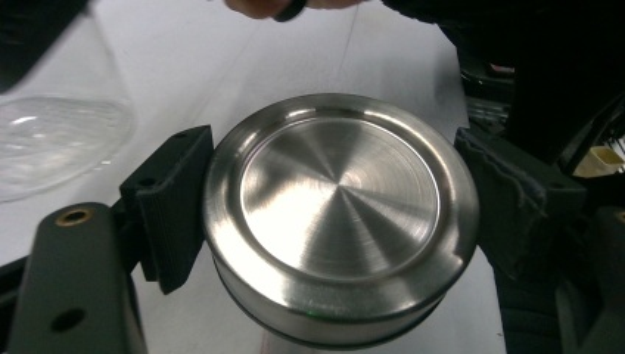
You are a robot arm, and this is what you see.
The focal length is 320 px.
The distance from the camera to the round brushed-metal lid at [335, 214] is 8.1 cm.
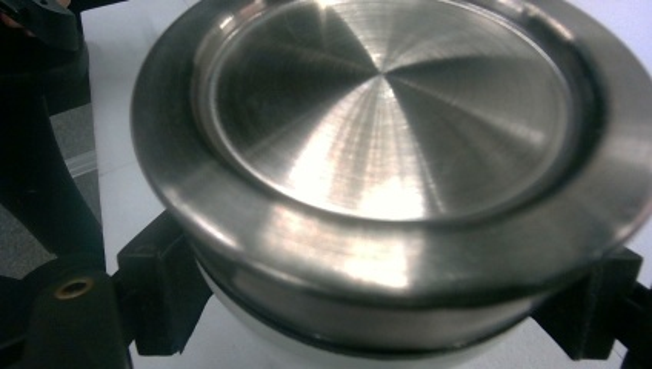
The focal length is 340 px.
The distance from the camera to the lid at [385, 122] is 7.3 cm.
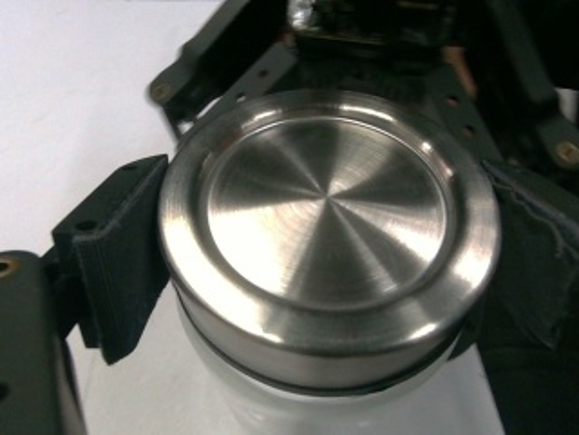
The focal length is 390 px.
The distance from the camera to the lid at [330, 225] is 8.2 cm.
